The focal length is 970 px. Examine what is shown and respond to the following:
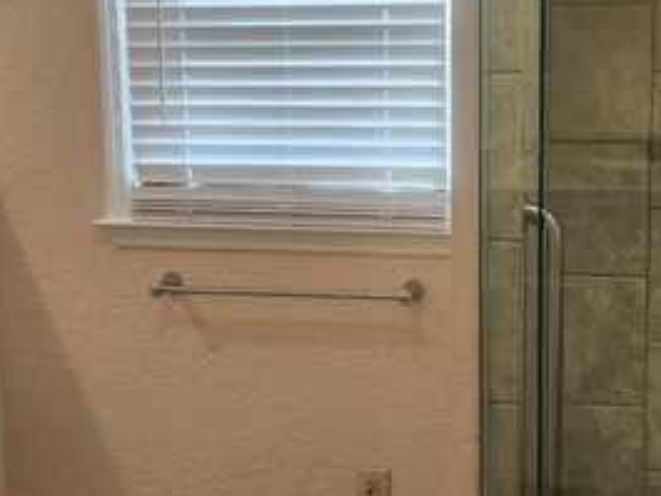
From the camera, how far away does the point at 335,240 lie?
7.47 ft

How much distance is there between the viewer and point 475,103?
175 centimetres

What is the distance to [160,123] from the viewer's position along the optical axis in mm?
2397

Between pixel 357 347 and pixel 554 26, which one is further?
pixel 357 347

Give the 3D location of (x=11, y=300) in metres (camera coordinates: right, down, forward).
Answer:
(-0.79, 0.13, 2.55)

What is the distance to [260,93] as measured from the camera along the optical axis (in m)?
2.32

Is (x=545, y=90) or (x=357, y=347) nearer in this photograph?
(x=545, y=90)

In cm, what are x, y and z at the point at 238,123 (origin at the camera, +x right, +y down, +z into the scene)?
(-22, -30, 234)

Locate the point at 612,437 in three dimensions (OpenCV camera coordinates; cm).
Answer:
(57, 38, 191)

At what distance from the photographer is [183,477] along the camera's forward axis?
8.16ft

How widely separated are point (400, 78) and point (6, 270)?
1.12m

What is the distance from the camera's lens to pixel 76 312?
8.22 ft

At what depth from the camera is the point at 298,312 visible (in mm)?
2341

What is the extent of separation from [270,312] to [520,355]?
0.74 meters

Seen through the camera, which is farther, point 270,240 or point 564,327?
point 270,240

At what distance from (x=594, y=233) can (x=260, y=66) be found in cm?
91

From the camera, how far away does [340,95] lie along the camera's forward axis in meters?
2.26

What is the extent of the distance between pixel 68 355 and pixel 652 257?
57.6 inches

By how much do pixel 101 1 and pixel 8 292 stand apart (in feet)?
2.53

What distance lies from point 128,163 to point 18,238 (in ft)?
1.15

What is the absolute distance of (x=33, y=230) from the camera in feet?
8.23
